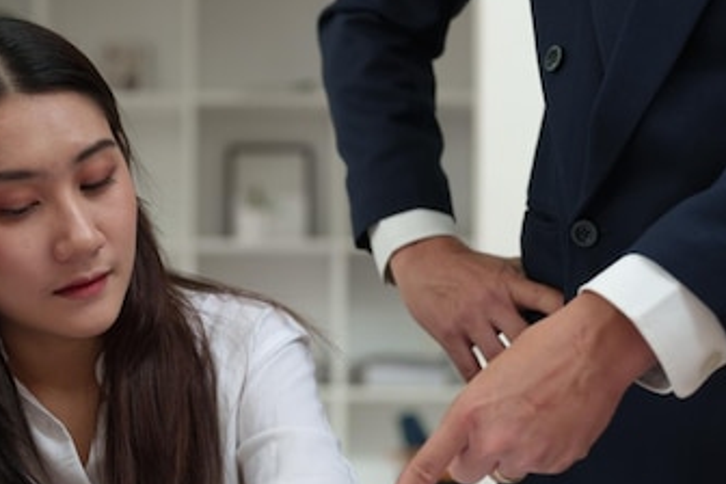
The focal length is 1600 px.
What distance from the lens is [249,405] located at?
5.50 feet

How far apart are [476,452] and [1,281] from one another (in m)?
0.78

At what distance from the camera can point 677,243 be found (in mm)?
1033

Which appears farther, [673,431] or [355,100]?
[355,100]

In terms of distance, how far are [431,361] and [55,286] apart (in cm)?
384

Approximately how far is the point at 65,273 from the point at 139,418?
0.56 feet

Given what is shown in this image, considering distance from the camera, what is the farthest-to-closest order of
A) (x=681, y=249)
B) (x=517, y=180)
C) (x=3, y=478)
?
1. (x=517, y=180)
2. (x=3, y=478)
3. (x=681, y=249)

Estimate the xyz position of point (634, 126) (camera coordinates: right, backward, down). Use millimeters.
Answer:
(212, -1285, -91)

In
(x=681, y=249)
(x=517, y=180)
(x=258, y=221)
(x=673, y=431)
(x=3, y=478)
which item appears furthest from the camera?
(x=258, y=221)

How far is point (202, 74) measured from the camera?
5.65 meters

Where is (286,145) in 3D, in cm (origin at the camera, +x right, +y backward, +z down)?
(-27, -555, -33)

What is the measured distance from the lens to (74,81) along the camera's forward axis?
5.59 feet

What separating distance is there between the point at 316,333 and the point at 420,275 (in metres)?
0.40

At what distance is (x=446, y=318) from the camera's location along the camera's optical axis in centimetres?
140

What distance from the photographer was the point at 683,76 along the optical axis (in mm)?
1289

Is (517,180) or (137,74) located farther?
(137,74)

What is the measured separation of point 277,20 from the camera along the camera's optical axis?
5643mm

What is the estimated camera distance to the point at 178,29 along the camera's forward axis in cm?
559

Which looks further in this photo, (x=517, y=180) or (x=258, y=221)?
(x=258, y=221)

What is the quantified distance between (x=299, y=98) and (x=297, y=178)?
0.33m

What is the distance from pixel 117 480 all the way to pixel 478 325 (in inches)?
18.5

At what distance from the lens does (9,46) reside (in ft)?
5.56

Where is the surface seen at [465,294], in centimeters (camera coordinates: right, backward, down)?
(9, -139, 5)
